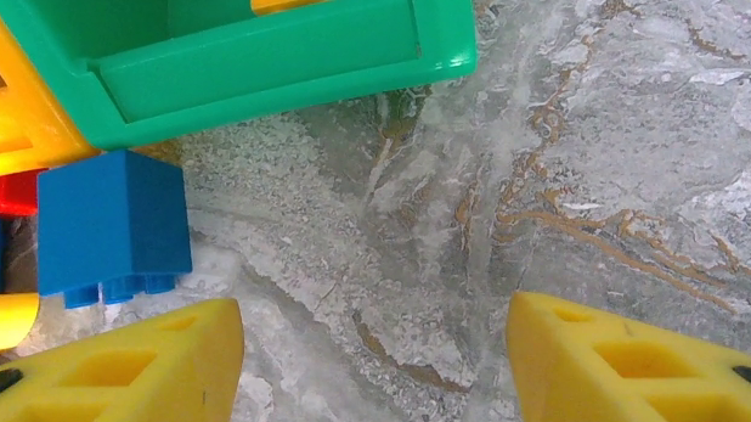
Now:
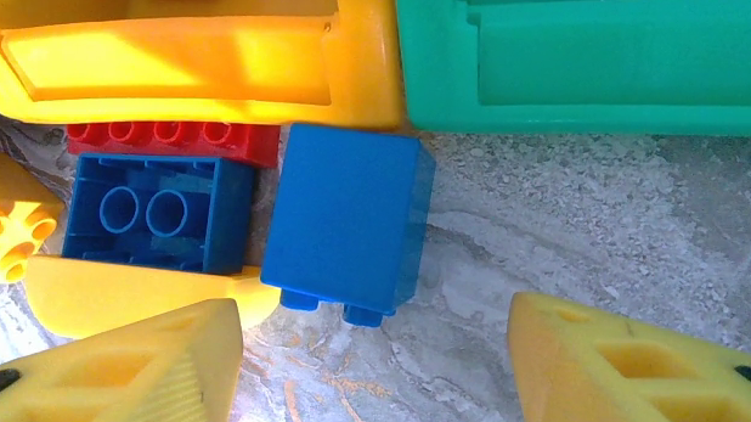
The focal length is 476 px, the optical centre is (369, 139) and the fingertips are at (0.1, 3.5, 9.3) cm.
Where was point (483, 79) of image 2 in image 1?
[122, 105]
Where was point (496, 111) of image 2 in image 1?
[141, 124]
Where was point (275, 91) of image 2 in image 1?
out of view
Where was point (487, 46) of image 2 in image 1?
[115, 83]
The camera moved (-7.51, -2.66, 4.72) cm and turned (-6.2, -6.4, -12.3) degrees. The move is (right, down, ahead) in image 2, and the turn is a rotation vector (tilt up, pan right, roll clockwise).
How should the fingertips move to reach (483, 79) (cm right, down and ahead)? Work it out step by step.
In image 1: (122, 105)
Lens distortion: small
Corrected for the turn = (122, 105) rotated by (6.2, 6.4, 12.3) degrees = (199, 11)
Shift in x = 199 - 483 = -284 px
Pixels from centre = 199 - 369 = -170 px
Depth = (focal length · move right - pixels from centre · move ahead) / shift = (476 · (-7.51) - (-170) · 4.72) / (-284) = (-3574.76 - (-802.4)) / (-284) = -2772.36 / (-284) = 9.8 cm
Right of the camera = (x - centre x) · depth / focal length = (483 - 369) · 9.8 / 476 = 2.3 cm
Down from the camera = (y - centre y) · depth / focal length = (79 - 139) · 9.8 / 476 = -1.2 cm
From the fingertips = (right, down, depth) - fingertips = (2.3, -1.2, 9.8) - (0.1, 3.5, 9.3) = (2.2, -4.7, 0.5) cm
Between the fingers? no
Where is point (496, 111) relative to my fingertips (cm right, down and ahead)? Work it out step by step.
In image 1: (141, 124)
Lens distortion: small
Corrected for the turn = (141, 124) rotated by (6.2, 6.4, 12.3) degrees = (214, 33)
Shift in x = 214 - 496 = -282 px
Pixels from centre = 214 - 369 = -155 px
Depth = (focal length · move right - pixels from centre · move ahead) / shift = (476 · (-7.51) - (-155) · 4.72) / (-282) = (-3574.76 - (-731.6)) / (-282) = -2843.16 / (-282) = 10.1 cm
Right of the camera = (x - centre x) · depth / focal length = (496 - 369) · 10.1 / 476 = 2.7 cm
Down from the camera = (y - centre y) · depth / focal length = (111 - 139) · 10.1 / 476 = -0.6 cm
From the fingertips = (right, down, depth) - fingertips = (2.7, -0.6, 10.1) - (0.1, 3.5, 9.3) = (2.6, -4.1, 0.8) cm
Between the fingers? no
